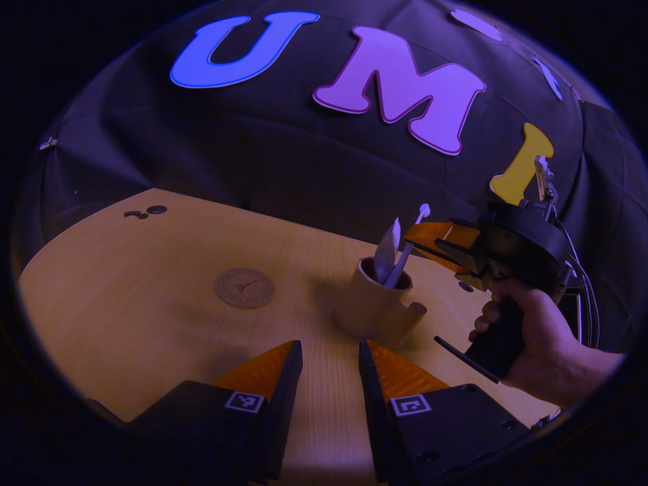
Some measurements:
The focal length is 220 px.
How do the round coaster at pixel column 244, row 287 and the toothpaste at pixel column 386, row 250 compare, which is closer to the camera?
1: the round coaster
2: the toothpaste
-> 2
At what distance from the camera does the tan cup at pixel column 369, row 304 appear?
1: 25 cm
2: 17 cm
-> 1
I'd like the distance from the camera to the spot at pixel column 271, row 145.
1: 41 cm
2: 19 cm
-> 1
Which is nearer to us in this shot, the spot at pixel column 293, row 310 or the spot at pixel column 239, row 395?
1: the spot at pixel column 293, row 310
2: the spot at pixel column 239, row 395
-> 2
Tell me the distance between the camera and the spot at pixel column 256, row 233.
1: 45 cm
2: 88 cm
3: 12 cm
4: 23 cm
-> 1
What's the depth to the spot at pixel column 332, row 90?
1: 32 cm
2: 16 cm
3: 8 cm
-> 1
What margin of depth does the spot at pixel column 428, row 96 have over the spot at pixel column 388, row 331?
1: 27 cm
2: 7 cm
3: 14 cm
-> 2
